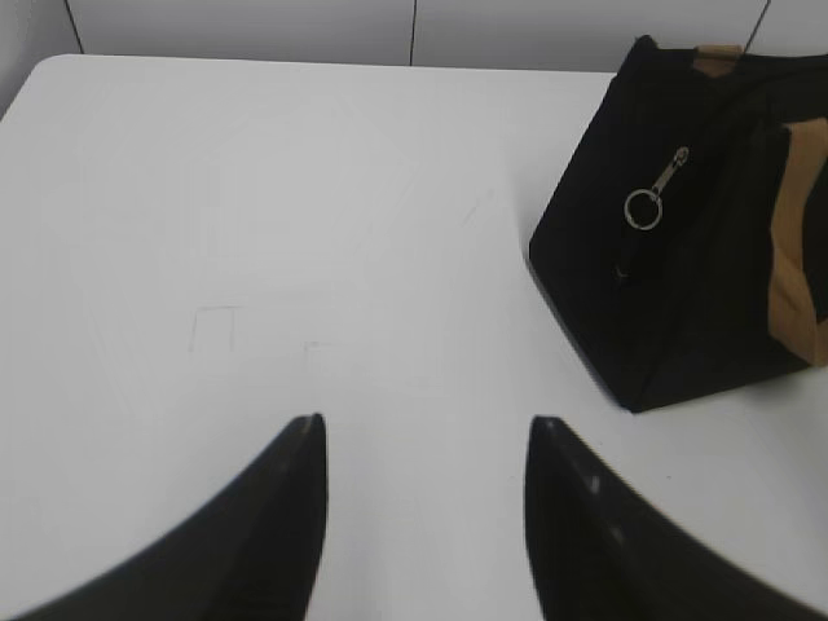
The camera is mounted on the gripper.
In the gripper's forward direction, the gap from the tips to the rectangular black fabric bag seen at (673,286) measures 0.225 m.
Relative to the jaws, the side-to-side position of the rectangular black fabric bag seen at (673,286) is 0.135 m to the right.
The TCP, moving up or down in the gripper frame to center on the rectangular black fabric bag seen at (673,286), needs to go 0.045 m down.
